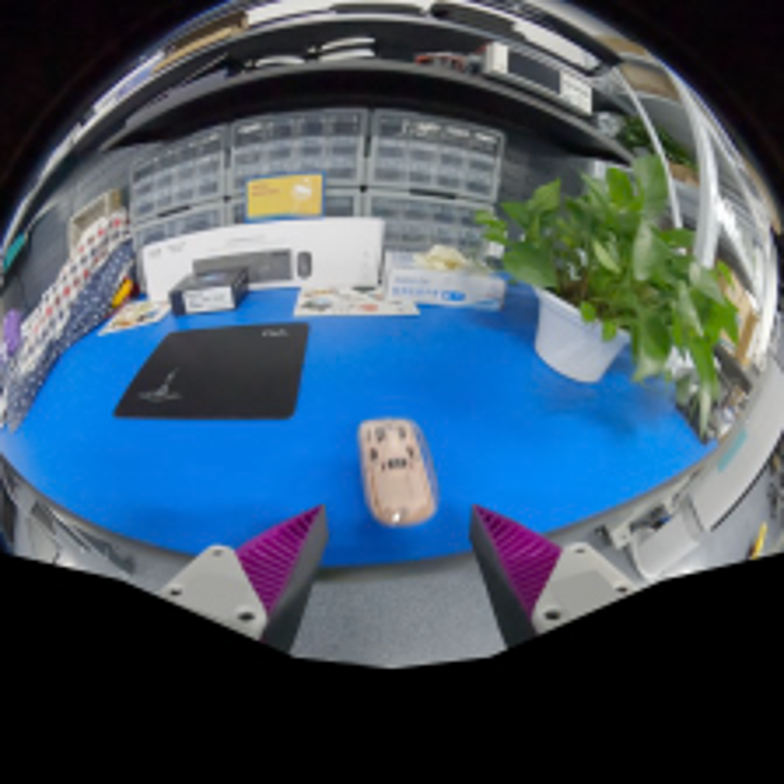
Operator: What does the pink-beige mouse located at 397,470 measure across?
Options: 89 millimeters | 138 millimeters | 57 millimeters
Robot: 57 millimeters
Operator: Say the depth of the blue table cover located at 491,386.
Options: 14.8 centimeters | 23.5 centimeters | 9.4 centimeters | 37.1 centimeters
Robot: 37.1 centimeters
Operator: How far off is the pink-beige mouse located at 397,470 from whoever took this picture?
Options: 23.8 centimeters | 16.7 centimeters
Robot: 23.8 centimeters
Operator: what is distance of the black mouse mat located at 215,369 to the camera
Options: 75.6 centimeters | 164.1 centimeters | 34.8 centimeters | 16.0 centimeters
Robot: 34.8 centimeters
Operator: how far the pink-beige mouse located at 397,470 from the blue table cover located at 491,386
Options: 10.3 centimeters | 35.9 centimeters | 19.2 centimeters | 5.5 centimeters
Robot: 19.2 centimeters
